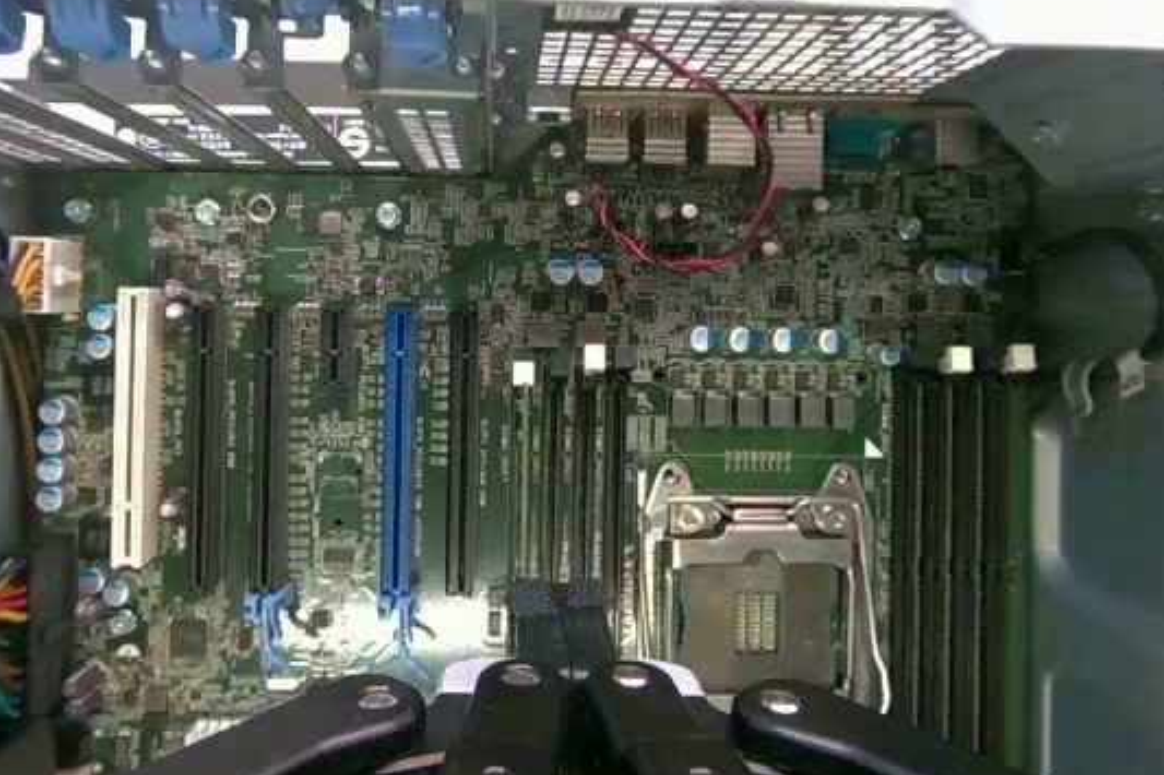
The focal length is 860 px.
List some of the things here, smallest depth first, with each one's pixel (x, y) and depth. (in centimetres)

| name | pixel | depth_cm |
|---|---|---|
| red cable | [754, 118] | 25.5 |
| green motherboard | [389, 407] | 27.0 |

